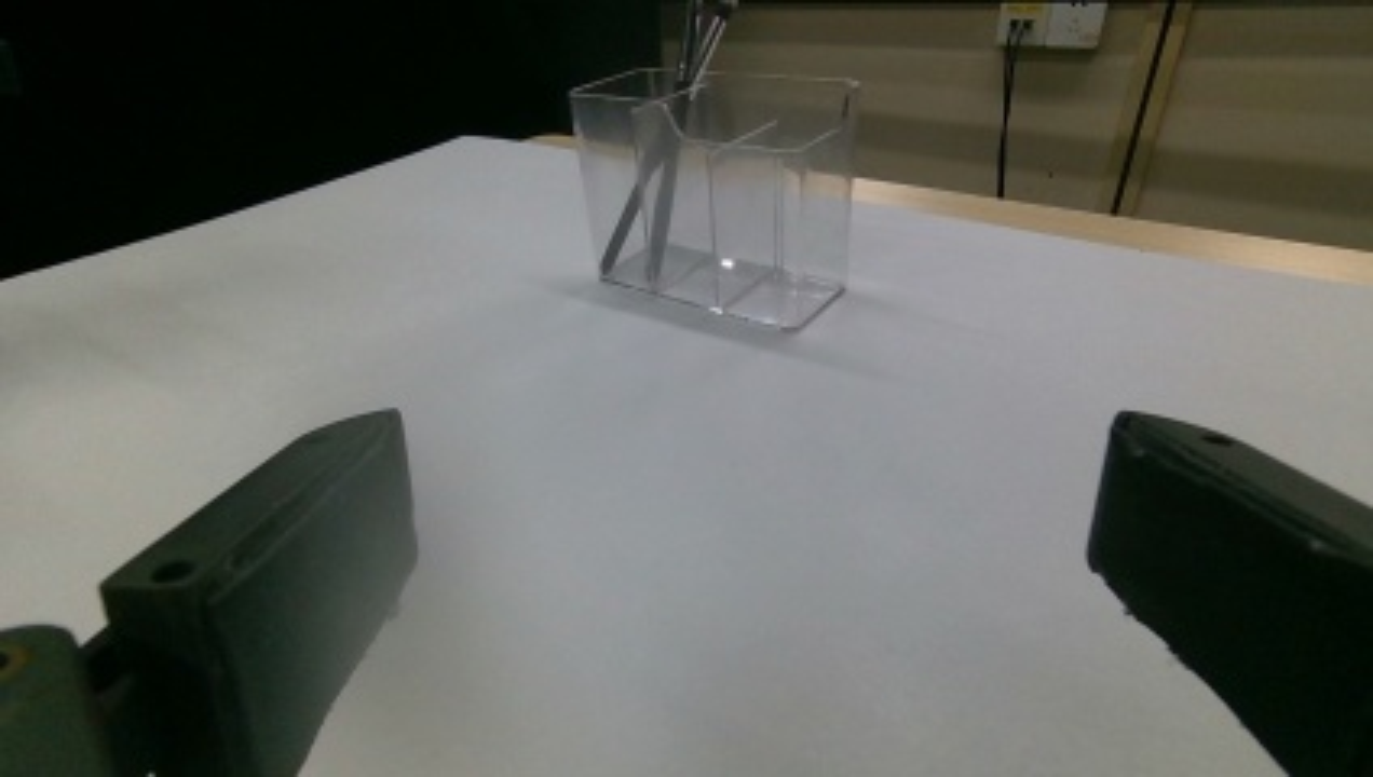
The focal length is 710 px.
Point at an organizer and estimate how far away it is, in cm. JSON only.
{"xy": [717, 160], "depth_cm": 30.2}
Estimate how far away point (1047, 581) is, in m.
0.20
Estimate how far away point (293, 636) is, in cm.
6.4
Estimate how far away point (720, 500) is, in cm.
24.0
